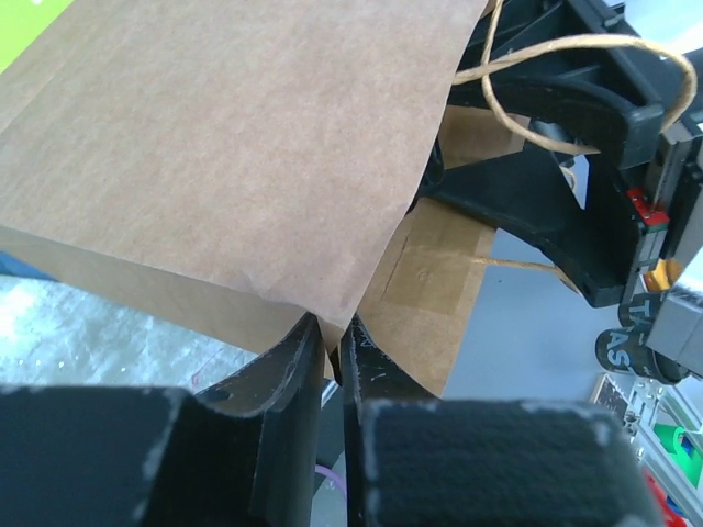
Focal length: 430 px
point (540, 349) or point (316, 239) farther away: point (540, 349)
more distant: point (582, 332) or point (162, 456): point (582, 332)
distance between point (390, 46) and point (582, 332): 63.6 cm
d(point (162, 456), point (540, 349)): 65.4 cm
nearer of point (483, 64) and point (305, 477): point (305, 477)
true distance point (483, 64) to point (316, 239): 10.7 cm
